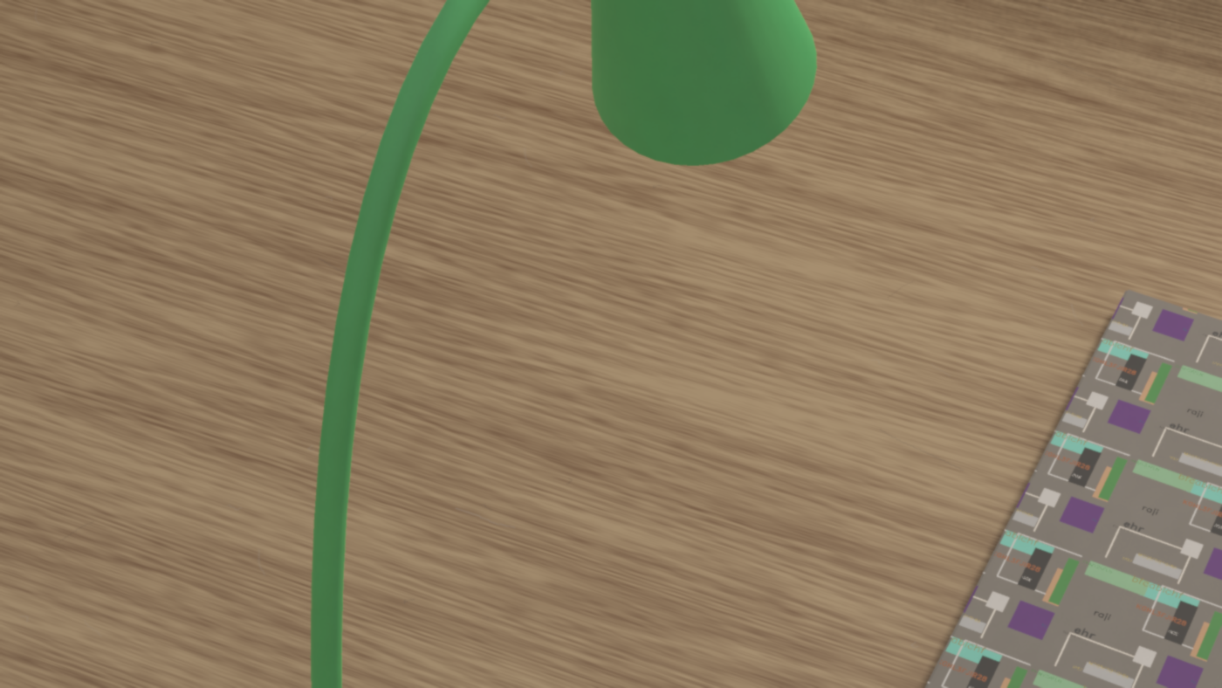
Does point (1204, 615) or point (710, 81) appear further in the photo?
point (1204, 615)

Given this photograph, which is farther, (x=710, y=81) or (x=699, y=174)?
(x=699, y=174)

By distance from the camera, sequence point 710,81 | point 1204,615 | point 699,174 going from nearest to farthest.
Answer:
point 710,81
point 1204,615
point 699,174

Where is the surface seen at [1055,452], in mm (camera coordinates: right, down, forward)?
(186, 45, 1091)

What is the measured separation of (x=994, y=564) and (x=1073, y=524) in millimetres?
40

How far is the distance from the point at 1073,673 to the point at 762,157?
0.330m

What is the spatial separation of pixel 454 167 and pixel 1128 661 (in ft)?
1.329

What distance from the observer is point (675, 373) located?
44.81 inches

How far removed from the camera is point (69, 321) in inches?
45.55

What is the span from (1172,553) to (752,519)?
6.71 inches

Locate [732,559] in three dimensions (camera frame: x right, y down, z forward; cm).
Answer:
(5.0, 8.8, 106.6)

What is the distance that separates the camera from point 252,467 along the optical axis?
3.603ft

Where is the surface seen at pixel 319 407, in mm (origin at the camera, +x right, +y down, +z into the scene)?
(-125, 27, 1122)

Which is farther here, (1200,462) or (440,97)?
(440,97)

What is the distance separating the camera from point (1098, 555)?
105.2 centimetres

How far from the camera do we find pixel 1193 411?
110.8cm

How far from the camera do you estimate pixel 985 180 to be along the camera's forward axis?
48.30 inches

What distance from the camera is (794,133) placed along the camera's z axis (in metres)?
1.249

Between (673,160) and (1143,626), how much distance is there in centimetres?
32.9

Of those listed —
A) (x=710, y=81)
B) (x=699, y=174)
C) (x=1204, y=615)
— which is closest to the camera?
(x=710, y=81)

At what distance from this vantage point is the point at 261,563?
1.062 m

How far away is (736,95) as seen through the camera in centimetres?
79.7

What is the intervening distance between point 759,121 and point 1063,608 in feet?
1.027
